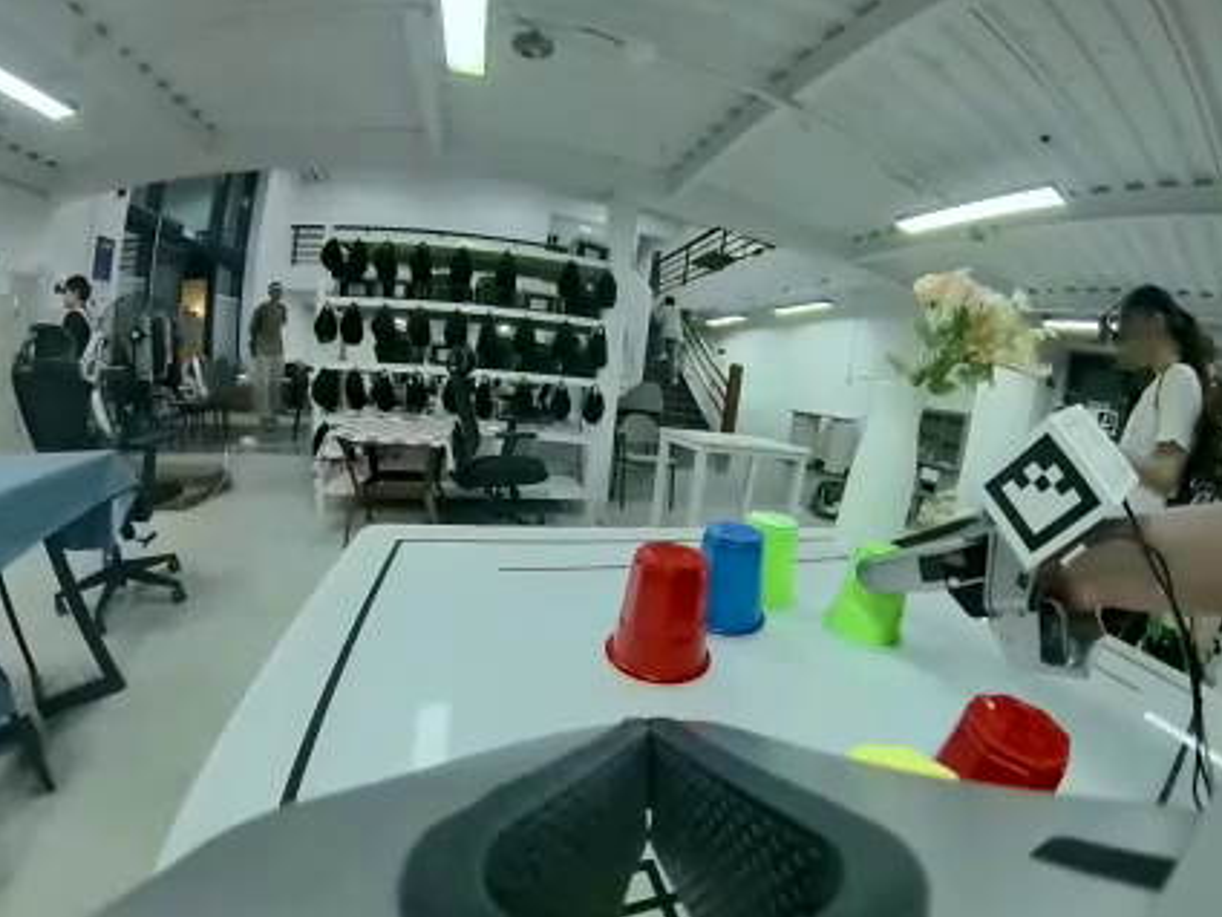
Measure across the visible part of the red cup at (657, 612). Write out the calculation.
Actual span: about 5.3 cm
Edge pixels: (621, 612), (704, 612)
Span in the image = 704 - 621 = 83 px
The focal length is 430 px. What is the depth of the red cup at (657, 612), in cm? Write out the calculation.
Depth = focal length * actual span / span in the image = 430 * 5.3 / 83 = 27.5 cm
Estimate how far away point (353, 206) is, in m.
3.091
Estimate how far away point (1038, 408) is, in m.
3.795
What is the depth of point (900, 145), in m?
2.088
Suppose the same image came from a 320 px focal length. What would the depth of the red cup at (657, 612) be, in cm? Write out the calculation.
Depth = focal length * actual span / span in the image = 320 * 5.3 / 83 = 20.4 cm
